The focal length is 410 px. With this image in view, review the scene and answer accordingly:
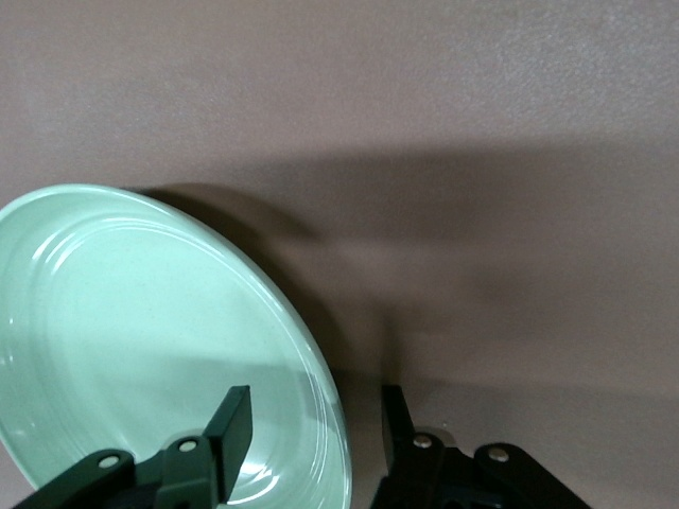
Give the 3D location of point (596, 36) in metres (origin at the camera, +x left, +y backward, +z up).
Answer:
(-0.065, -0.104, 0.056)

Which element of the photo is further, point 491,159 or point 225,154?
point 225,154

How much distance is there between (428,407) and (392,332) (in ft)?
0.104

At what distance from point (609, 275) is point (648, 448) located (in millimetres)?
58

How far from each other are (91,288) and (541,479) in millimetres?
191

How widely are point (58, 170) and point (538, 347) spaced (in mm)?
207

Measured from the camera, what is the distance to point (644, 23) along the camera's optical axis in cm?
10.0

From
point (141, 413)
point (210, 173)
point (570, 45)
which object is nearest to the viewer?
point (570, 45)

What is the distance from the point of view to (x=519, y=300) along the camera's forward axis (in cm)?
12.9

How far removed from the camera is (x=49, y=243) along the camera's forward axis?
0.182 meters

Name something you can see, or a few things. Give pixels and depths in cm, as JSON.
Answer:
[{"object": "green plate", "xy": [127, 318], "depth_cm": 18.6}]

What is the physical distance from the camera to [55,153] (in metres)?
0.179

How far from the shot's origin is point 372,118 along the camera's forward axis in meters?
0.129

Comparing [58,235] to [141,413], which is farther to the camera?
[141,413]

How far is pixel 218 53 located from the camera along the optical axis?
0.141 m

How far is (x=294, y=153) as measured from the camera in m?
0.141

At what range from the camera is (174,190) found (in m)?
0.163

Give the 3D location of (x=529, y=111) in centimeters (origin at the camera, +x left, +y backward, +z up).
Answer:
(-5.2, -11.4, 4.0)
